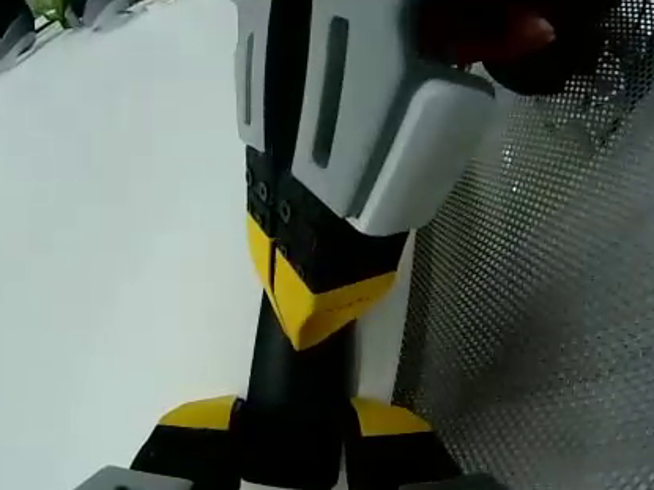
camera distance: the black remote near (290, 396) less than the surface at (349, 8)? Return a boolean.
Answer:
False
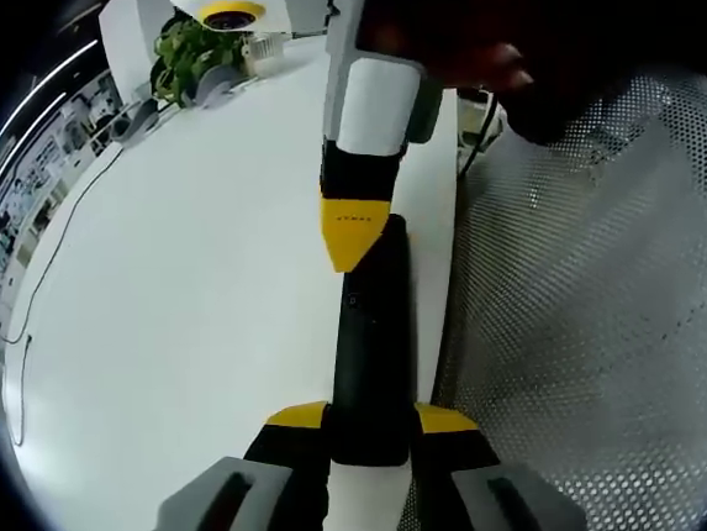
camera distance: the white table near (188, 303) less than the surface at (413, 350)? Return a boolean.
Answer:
False
